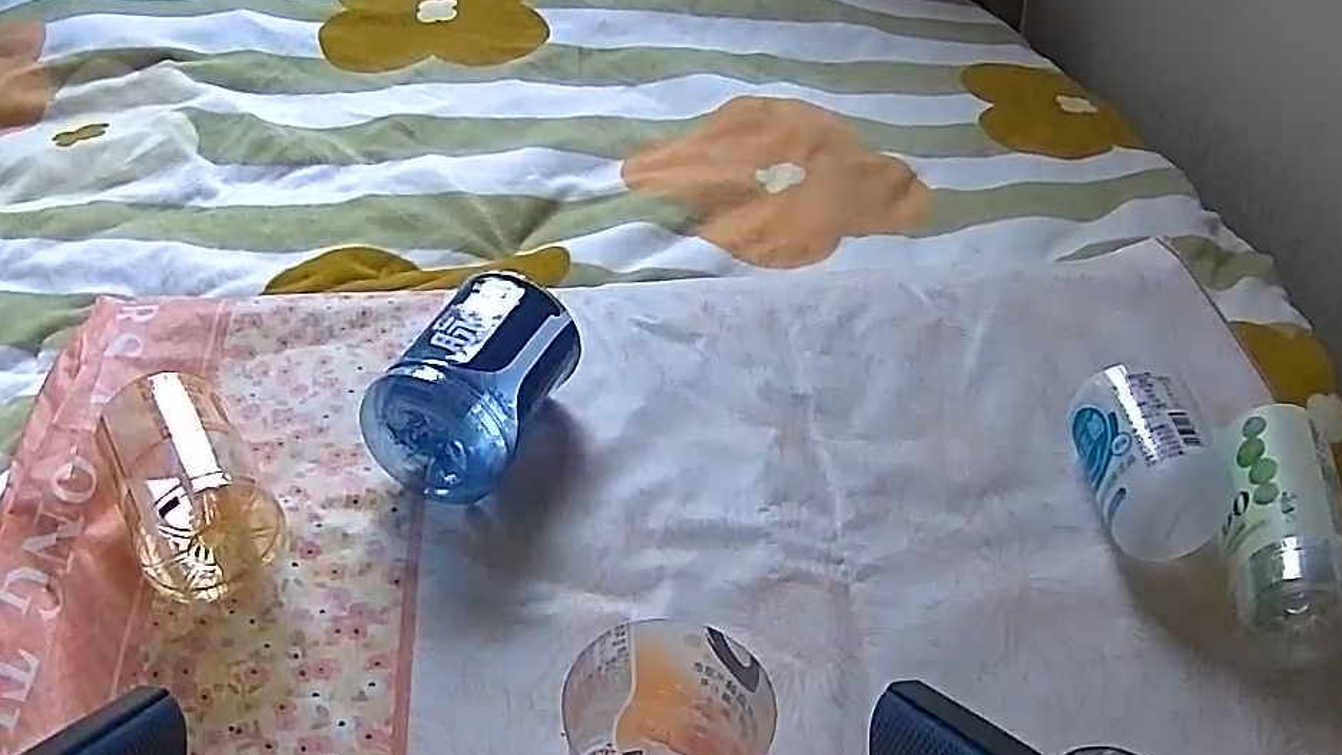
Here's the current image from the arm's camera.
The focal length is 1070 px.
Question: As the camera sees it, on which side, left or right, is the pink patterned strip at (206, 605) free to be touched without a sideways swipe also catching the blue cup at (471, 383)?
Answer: Left

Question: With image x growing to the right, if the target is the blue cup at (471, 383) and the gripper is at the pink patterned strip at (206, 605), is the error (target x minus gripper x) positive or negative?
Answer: Positive

